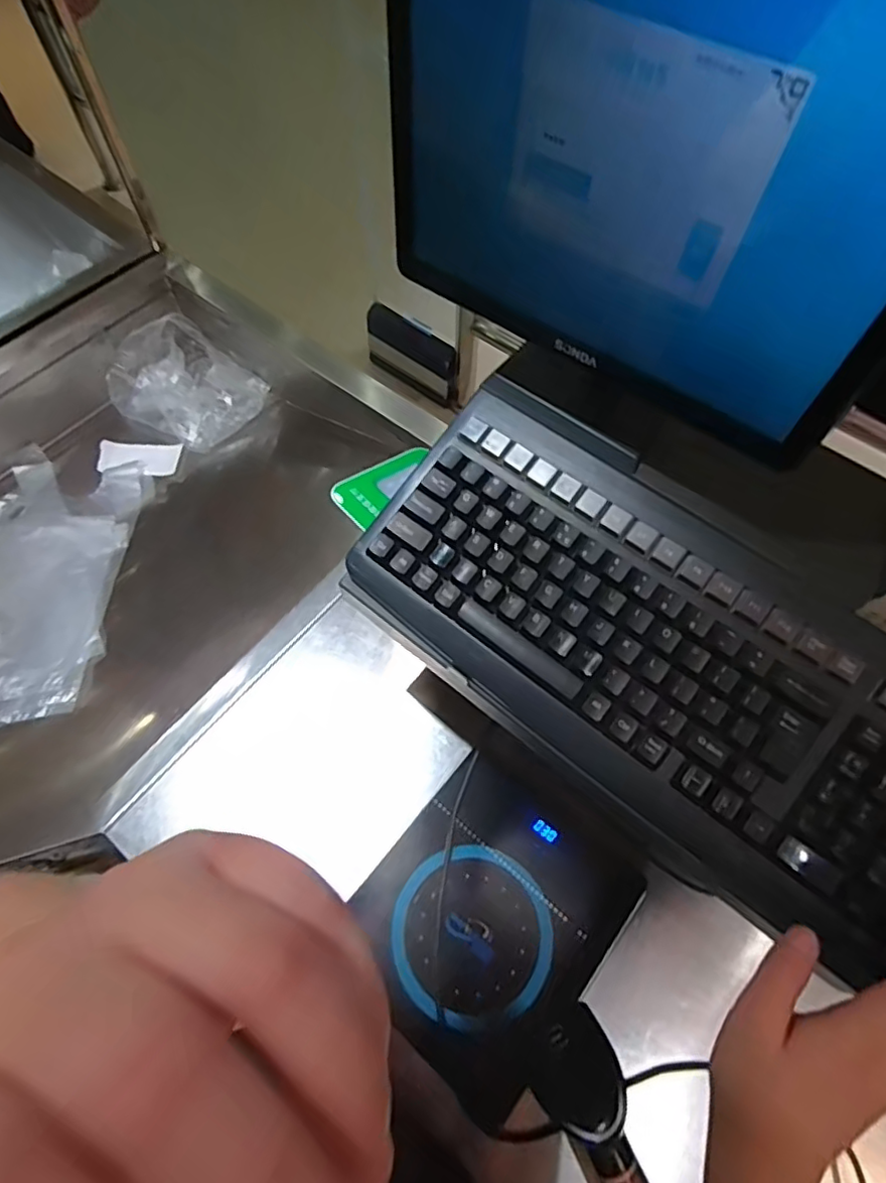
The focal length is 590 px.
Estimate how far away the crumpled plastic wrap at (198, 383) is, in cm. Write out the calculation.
Endpoints: (123, 340), (238, 431)
Physical span ≈ 22.6 cm
Apparent span = √((238 − 123)² + (431 − 340)²) = 147 px
Depth = focal length × physical span ÷ apparent span = 590 × 22.6 ÷ 147 = 90.7 cm
